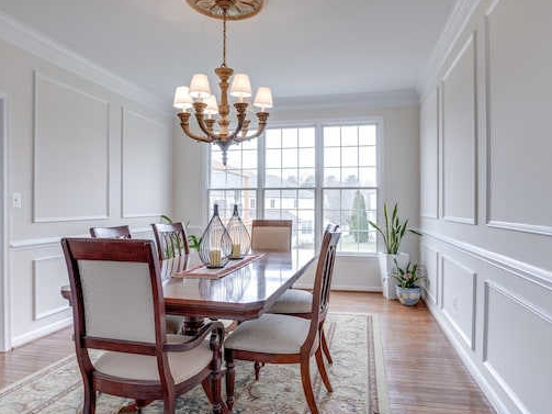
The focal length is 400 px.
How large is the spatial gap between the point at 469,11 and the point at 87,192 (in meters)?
3.72

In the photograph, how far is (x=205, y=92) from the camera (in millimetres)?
2644

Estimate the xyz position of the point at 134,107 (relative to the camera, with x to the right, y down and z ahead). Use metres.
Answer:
(-1.79, -1.26, 4.90)

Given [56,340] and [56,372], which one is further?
[56,340]

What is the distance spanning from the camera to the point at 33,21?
309 cm

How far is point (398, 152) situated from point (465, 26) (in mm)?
2423

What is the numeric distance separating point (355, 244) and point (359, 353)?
246 cm

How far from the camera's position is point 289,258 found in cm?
307

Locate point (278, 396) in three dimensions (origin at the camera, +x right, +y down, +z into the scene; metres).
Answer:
(0.01, 1.14, 2.39)

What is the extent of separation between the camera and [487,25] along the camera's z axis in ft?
8.20

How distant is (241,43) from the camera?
3554mm

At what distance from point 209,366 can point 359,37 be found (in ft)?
9.73

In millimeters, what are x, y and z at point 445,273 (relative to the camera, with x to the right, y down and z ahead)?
(1551, 616, 3709)

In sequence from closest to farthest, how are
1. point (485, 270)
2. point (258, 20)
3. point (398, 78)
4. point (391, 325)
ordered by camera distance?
1. point (485, 270)
2. point (258, 20)
3. point (391, 325)
4. point (398, 78)

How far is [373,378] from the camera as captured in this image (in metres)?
2.67

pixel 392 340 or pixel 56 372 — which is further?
pixel 392 340

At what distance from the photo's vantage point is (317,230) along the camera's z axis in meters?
5.51

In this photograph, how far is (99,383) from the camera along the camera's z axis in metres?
1.68

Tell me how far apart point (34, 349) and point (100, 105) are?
2513 mm

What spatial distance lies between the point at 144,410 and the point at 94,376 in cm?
64

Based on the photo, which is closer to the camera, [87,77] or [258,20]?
[258,20]

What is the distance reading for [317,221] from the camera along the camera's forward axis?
18.2 feet

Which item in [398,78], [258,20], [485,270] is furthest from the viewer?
[398,78]
